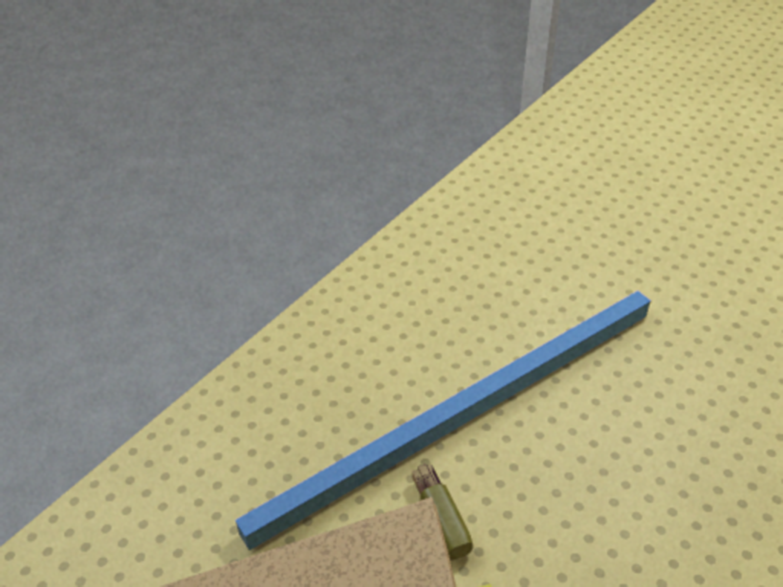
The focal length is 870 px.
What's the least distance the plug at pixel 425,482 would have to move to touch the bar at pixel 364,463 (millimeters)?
~14 millimetres.
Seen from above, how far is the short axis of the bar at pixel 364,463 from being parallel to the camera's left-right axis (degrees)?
~57 deg.
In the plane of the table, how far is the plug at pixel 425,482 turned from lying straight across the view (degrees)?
~69 deg.
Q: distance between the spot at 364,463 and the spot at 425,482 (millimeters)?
~34 millimetres.
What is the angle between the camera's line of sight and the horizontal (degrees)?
~45 deg.
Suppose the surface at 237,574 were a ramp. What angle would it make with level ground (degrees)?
~16 deg.
